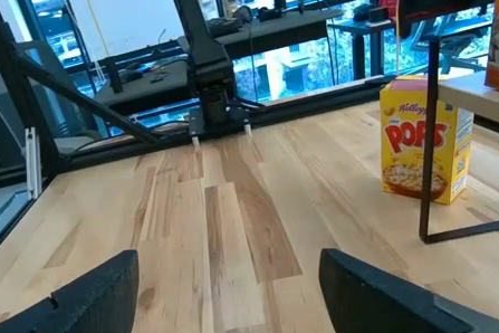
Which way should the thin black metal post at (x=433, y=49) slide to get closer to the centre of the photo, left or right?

left

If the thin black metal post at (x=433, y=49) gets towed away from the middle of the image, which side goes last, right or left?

left

